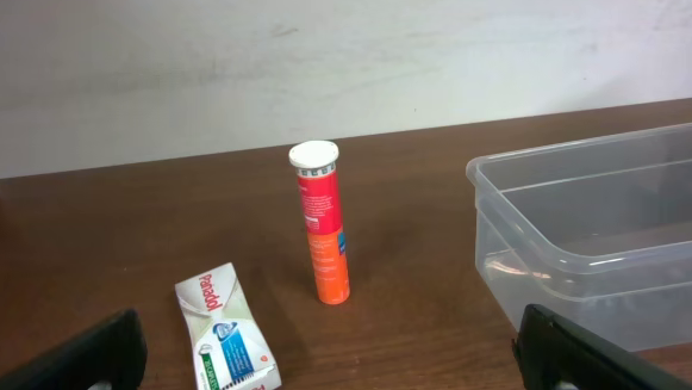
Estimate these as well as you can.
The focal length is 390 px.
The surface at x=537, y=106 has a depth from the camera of twenty-five inches.
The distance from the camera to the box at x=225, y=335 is ten inches.
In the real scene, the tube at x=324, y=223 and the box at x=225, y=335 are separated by four inches, point to point.
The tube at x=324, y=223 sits eleven inches from the camera.
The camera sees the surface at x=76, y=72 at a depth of twenty-two inches.
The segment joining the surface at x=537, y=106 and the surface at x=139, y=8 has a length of twenty-four inches.
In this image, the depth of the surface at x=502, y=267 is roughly twelve inches.
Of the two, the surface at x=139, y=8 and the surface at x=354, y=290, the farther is the surface at x=139, y=8.
